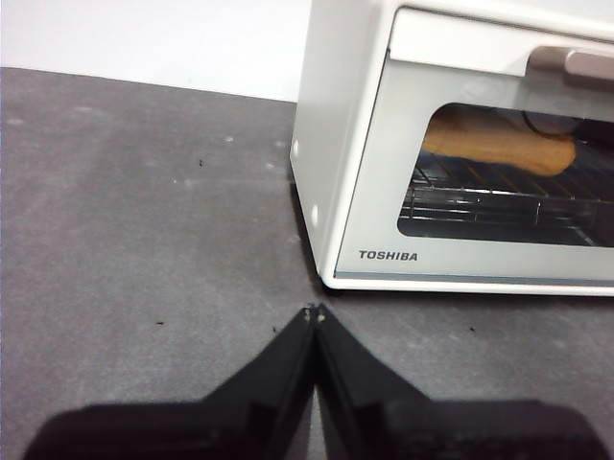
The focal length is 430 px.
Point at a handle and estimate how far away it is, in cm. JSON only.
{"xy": [580, 64], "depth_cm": 20.2}
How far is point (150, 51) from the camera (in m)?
0.67
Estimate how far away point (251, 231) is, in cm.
38.6
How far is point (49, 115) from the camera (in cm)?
52.8
